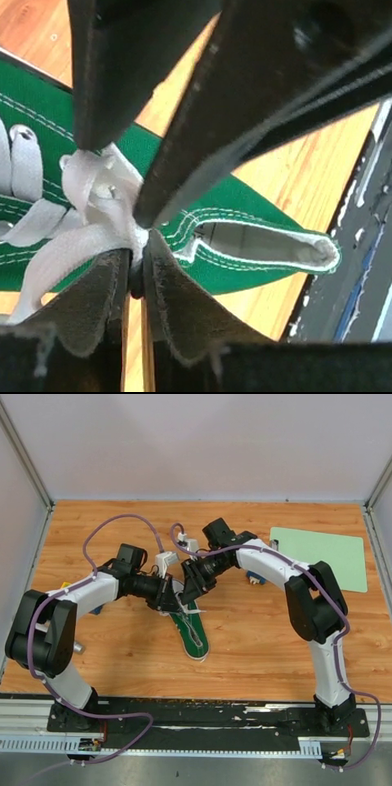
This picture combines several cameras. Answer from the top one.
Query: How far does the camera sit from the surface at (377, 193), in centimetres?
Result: Around 43.4 cm
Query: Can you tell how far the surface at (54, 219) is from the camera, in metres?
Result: Around 0.143 m
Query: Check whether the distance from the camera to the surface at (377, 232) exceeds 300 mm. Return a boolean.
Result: True
